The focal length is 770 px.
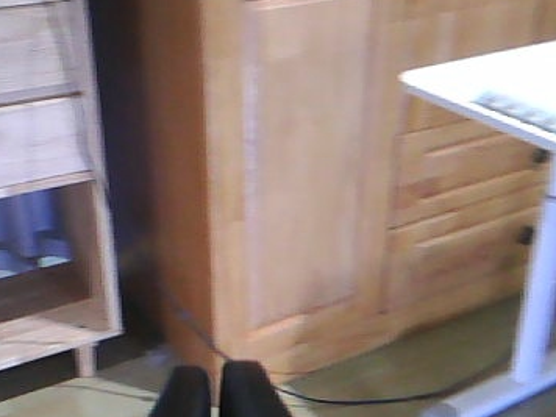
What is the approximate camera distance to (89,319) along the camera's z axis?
1461 millimetres

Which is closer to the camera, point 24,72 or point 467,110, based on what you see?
point 467,110

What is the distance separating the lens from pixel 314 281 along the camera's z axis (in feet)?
4.830

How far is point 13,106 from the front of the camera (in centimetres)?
120.1

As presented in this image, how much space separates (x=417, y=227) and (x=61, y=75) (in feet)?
2.480

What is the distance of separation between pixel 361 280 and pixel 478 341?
12.85 inches

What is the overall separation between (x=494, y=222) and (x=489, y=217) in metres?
0.020

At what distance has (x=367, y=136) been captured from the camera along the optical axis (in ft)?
4.570

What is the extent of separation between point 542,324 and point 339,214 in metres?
0.421

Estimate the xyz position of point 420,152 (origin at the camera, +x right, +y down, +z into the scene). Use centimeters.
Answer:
(26.8, -10.5, 148.5)

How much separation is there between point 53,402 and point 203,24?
0.777m

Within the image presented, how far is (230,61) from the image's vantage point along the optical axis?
117.8 cm

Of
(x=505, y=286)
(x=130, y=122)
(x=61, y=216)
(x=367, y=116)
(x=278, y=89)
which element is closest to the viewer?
(x=278, y=89)

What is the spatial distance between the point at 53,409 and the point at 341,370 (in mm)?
574

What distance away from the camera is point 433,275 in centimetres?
165.4

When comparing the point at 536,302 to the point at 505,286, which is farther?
the point at 505,286

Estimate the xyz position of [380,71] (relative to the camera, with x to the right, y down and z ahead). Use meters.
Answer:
(0.174, -0.235, 1.345)

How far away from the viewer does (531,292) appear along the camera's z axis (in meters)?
1.444

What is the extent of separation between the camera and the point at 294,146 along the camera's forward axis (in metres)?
1.311

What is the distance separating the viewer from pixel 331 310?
1.528 metres

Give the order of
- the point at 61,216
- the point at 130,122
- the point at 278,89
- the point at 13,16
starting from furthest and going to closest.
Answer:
the point at 61,216 → the point at 130,122 → the point at 278,89 → the point at 13,16

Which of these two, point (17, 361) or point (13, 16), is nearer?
point (13, 16)

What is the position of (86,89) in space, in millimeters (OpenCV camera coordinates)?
(-315, -196, 1255)
